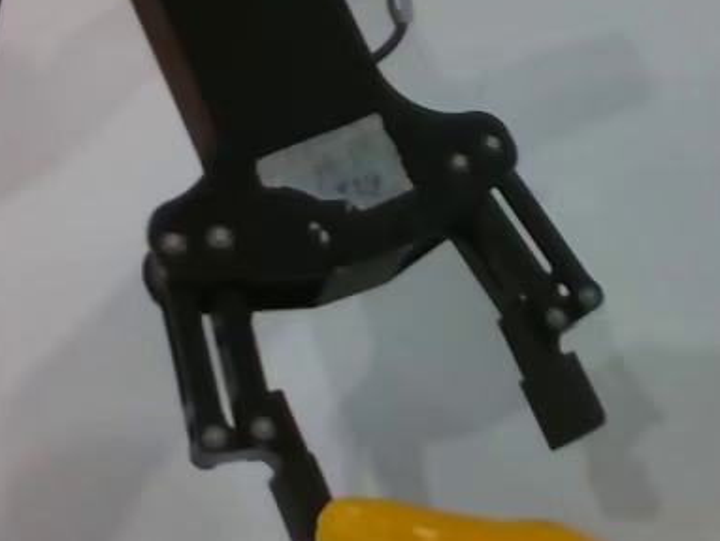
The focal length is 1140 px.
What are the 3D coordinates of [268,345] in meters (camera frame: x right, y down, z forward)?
(-0.031, 0.026, 0.386)

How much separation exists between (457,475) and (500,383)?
0.118 feet

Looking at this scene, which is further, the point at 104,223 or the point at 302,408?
the point at 104,223

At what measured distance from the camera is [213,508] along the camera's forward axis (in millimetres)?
345

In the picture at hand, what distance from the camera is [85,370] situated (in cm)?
39.3

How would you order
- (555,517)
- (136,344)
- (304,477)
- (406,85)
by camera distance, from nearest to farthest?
(304,477), (555,517), (136,344), (406,85)

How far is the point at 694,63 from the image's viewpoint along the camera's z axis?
448 mm

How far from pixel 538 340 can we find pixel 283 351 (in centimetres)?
13.6

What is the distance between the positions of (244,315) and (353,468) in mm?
113

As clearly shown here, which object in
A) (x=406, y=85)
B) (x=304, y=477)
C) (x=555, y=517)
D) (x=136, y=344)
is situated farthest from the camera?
(x=406, y=85)

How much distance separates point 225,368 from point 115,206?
0.731 feet

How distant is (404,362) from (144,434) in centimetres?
8.7

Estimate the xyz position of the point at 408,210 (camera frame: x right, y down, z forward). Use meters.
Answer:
(0.011, -0.014, 0.256)

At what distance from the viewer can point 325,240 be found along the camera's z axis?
0.819 ft

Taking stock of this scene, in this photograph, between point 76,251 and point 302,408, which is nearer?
point 302,408

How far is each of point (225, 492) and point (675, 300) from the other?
15.6 cm

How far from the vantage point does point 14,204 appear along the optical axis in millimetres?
462

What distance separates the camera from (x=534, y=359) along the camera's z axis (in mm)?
266

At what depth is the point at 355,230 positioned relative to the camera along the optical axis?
0.826 ft

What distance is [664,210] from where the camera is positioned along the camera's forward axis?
1.301 feet

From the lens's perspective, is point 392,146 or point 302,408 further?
point 302,408

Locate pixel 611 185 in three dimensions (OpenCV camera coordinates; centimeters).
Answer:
(9.1, -3.1, 40.9)

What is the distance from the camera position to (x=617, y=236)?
0.392m
